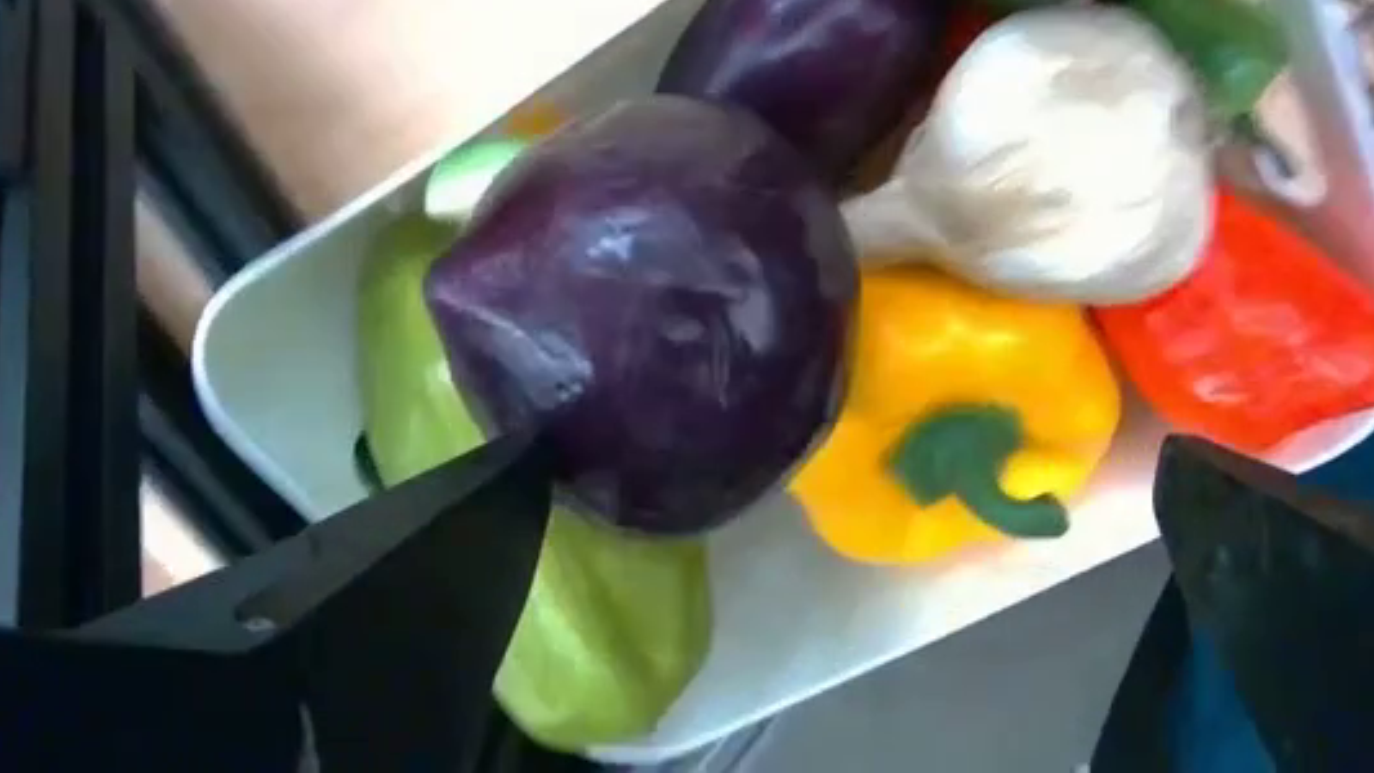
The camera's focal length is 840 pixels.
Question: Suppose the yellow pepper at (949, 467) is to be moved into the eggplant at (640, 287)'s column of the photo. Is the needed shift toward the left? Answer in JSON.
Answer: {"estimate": "yes"}

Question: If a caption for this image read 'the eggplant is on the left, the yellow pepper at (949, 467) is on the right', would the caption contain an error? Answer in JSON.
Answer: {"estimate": "no"}

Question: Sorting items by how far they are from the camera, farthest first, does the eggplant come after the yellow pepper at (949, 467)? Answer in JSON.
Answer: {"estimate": "yes"}

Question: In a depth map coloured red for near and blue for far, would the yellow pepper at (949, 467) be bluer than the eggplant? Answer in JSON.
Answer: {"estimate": "yes"}

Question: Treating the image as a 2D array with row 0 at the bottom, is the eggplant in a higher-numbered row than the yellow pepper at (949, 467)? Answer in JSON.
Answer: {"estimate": "yes"}

